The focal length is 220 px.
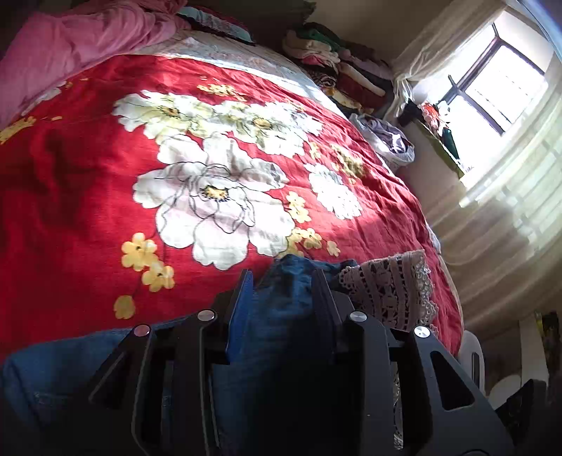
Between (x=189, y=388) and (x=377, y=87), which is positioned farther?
(x=377, y=87)

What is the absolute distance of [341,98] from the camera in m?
1.459

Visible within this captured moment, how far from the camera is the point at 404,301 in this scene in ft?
0.403

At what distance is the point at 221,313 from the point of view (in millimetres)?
83

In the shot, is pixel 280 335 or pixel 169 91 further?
pixel 169 91

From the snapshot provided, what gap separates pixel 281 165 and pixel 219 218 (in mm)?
131

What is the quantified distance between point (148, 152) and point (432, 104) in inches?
95.61

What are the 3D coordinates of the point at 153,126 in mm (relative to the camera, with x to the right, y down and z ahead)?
(-141, -108, 192)

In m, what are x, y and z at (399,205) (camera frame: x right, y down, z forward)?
(0.237, -0.036, 0.384)

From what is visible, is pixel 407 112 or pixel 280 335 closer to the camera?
pixel 280 335

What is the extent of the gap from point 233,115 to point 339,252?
0.823 feet

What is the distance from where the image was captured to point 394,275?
0.132 m

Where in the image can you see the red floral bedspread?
[88, 196]

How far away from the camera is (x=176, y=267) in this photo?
146 millimetres

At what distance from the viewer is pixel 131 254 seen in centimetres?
12.9

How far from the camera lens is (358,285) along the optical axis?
15.1 centimetres

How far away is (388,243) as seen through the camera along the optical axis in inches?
12.35

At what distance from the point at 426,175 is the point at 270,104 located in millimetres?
1569
